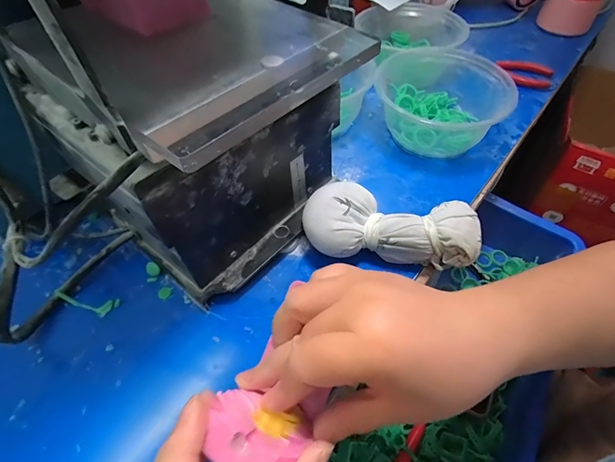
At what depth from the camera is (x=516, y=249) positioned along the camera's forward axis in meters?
0.416

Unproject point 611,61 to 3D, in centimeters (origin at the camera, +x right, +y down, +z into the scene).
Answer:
(69.2, -38.5, 73.2)

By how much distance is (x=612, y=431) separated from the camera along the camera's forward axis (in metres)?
0.305

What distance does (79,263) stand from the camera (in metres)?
0.305

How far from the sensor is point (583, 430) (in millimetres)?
308

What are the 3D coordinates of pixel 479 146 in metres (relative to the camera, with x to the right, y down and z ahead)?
(0.186, -0.091, 0.362)

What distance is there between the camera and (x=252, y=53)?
0.635 feet

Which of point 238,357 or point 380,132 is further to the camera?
point 380,132

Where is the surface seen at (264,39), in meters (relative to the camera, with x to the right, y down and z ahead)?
(-0.023, -0.108, 0.203)

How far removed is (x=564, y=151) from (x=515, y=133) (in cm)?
21.0

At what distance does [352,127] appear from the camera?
1.299ft

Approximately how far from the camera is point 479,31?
1.687 feet

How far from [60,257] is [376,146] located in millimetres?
302

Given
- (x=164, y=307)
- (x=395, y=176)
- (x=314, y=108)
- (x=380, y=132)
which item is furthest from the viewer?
(x=380, y=132)

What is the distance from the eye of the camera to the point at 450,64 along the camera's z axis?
36.9 cm

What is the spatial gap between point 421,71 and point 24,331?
43.3 centimetres

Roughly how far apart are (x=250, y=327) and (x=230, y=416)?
9.9cm

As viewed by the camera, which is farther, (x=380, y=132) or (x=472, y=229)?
(x=380, y=132)

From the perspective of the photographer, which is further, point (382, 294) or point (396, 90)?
point (396, 90)

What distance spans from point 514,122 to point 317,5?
28.4 cm

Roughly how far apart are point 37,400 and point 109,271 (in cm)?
9.4

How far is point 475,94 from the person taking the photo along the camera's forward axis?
370mm

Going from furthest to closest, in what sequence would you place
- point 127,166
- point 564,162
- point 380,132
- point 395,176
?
point 564,162 → point 380,132 → point 395,176 → point 127,166
